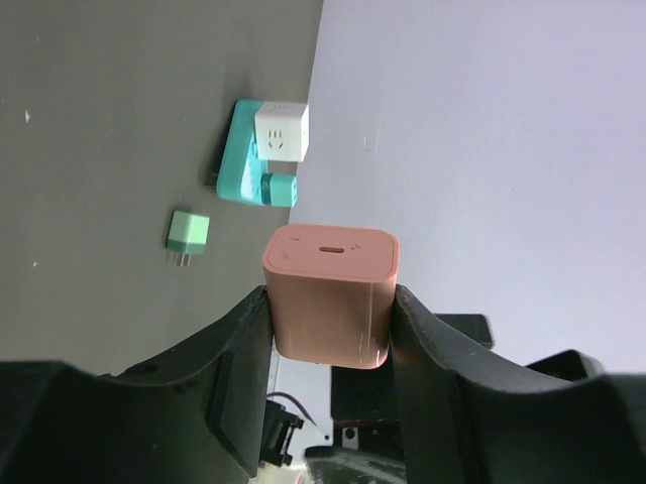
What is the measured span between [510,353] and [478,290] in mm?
132

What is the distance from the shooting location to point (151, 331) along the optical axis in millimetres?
444

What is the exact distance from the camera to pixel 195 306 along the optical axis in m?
0.519

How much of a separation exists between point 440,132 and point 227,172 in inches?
16.87

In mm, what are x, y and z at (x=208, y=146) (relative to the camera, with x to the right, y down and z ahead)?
(-143, -115, 470)

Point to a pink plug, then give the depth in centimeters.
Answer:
(330, 292), 11.9 centimeters

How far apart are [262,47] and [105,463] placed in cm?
57.7

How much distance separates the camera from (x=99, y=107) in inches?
12.45

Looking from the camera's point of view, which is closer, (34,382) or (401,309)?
(34,382)

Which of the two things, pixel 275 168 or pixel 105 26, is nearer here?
pixel 105 26

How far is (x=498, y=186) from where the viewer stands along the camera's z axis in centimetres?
70.5

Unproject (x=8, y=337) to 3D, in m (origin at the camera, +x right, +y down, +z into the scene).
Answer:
(-0.235, 0.070, 0.286)

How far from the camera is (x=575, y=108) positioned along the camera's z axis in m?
0.656

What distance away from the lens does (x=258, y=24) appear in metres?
0.518

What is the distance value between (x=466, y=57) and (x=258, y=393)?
734 millimetres

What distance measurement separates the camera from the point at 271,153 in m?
0.503

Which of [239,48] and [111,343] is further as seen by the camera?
[239,48]

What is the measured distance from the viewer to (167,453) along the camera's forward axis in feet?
0.201

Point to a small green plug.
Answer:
(188, 235)
